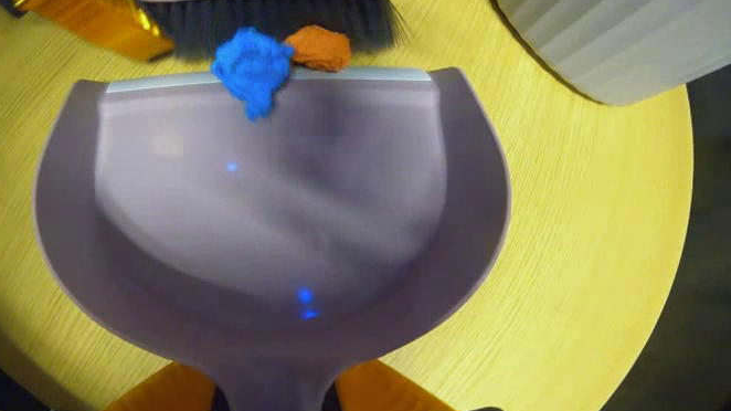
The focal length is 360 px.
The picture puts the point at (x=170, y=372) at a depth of 0.099 meters.
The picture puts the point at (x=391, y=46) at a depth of 0.204 meters.
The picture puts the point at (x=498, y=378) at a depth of 0.198 meters.
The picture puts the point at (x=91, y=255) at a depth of 0.121 meters.
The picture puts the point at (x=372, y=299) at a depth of 0.164 meters.
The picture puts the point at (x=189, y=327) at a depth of 0.130 meters.
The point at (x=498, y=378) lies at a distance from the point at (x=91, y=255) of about 0.249 meters.
